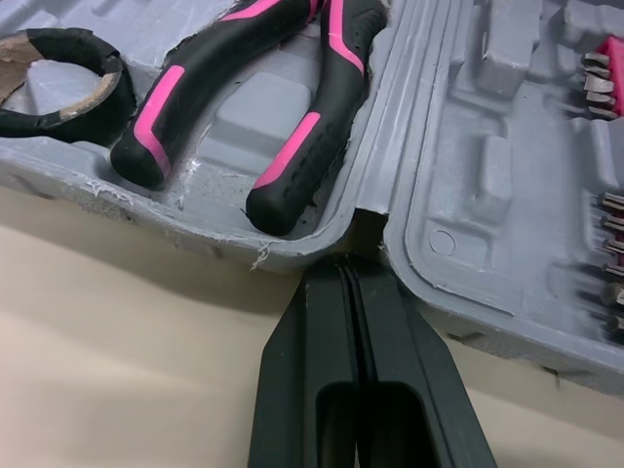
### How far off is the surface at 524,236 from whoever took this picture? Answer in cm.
Roughly 10.4 cm.

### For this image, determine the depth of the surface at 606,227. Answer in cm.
10.5 cm.

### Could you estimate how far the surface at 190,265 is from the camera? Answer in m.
About 0.098 m.

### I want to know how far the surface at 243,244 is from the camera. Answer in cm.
The surface at 243,244 sits about 8.0 cm away.

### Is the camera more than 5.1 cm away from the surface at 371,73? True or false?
True

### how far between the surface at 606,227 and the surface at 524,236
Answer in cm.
Somewhere around 2.4 cm.

